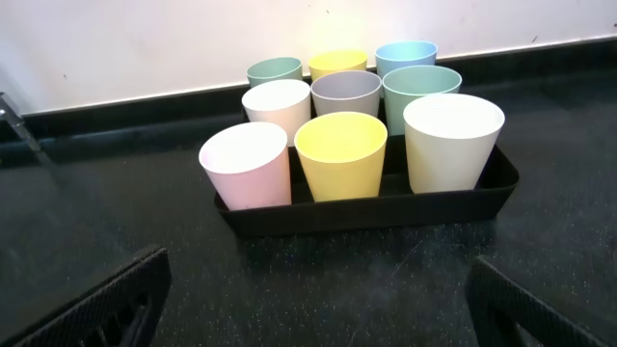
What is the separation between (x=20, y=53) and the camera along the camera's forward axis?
0.521 meters

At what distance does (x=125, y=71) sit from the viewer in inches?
21.16

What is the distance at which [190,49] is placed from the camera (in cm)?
51.2

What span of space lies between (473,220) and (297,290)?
0.169 m

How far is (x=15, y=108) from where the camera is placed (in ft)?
1.885

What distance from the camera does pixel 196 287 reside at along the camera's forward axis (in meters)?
0.267

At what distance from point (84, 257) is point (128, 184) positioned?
12.1cm

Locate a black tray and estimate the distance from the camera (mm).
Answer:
(366, 214), 278 mm

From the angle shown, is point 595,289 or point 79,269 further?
point 79,269

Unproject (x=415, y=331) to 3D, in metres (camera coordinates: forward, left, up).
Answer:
(0.214, -0.078, -0.108)

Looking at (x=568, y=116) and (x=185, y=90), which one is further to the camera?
(x=185, y=90)

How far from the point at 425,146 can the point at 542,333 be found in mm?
233

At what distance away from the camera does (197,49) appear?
512mm

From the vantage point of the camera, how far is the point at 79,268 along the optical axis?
0.306 metres

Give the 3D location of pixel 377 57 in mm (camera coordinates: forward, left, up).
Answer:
(418, -100, 157)

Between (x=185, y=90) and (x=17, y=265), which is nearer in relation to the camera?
(x=17, y=265)

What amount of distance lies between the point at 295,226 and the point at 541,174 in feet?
0.833

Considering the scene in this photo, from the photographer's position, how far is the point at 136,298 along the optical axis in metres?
0.080
